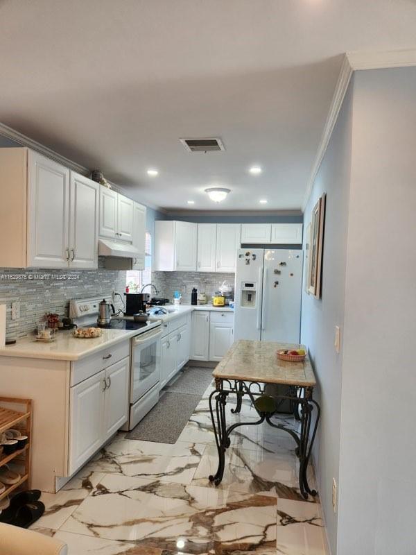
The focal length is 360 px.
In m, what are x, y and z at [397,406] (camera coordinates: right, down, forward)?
(0.83, 0.57, 1.58)

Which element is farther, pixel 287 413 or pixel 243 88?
pixel 287 413

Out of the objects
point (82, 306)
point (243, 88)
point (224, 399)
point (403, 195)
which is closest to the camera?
point (403, 195)

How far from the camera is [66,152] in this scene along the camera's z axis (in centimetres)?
306

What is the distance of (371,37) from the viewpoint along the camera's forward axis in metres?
1.47

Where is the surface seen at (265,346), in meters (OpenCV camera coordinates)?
(0.54, 0.64, 3.33)

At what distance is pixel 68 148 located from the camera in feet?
9.75

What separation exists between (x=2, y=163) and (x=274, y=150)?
1.95m

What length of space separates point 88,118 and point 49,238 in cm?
86

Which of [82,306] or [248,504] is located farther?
[82,306]

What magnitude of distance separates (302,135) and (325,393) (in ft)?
5.72

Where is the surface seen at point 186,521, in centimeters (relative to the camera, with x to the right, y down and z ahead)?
(-12, 140, 207)

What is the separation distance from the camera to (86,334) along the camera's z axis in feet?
9.11

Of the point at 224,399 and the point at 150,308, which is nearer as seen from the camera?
the point at 224,399

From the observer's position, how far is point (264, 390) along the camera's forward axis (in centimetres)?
314

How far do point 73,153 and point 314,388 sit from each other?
9.17ft

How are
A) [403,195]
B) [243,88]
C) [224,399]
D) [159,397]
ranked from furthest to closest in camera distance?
[159,397] → [224,399] → [243,88] → [403,195]

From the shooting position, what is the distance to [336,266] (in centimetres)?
190

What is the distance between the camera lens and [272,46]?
1.55m

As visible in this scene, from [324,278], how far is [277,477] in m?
1.46

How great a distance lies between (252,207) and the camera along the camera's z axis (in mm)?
5461

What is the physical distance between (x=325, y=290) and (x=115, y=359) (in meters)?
1.68

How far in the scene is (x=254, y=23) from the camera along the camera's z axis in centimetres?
141
